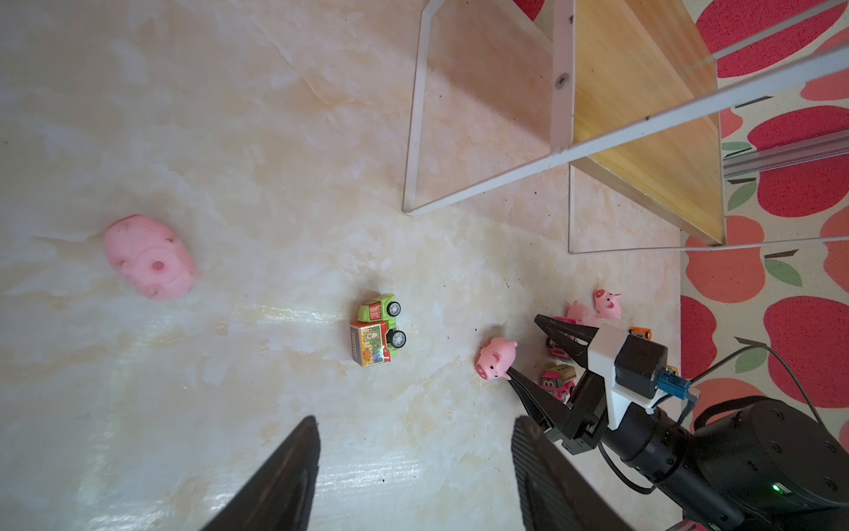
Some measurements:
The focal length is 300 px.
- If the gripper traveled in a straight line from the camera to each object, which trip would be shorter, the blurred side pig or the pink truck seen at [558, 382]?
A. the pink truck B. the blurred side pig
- B
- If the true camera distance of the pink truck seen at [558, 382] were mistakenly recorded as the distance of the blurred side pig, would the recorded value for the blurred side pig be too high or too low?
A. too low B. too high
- B
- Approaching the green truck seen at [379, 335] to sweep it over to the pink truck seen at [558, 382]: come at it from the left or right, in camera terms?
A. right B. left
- B
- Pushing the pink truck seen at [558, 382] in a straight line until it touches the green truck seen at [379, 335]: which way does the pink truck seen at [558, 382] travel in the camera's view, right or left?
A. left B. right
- A
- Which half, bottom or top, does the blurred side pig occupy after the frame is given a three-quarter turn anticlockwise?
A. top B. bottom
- A
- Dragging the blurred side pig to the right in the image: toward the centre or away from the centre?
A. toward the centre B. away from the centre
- A
